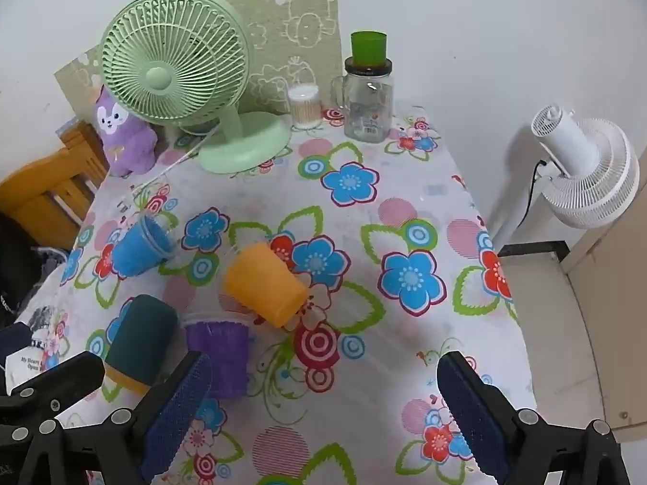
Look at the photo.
**Question:** If an editor dragged the two together until they overlapped, respecting occlusion by depth, which of the blue cup near [146, 244] or the green desk fan would stay fully visible?
A) the green desk fan B) the blue cup
**Answer:** A

**Question:** If this photo were flipped horizontally, which side would the green desk fan be on, right or left?
A) left B) right
**Answer:** B

**Question:** Would a line sliding down from the top of the photo reach the purple cup near [223, 341] before the green desk fan?
A) no B) yes
**Answer:** A

**Question:** To bring the orange cup near [258, 279] into the middle of the view after focusing on the blue cup near [146, 244], should I tell the operator to pan left or right?
A) left B) right
**Answer:** B

**Question:** If the lens is focused on the green desk fan, should I tell the photographer to turn the focus nearer or farther to sharpen the blue cup near [146, 244]?
A) farther B) nearer
**Answer:** A

**Question:** In pixel coordinates where y counts downward from the top row, which of the green desk fan or the orange cup near [258, 279] has the smaller y value?
A) the green desk fan B) the orange cup
**Answer:** A

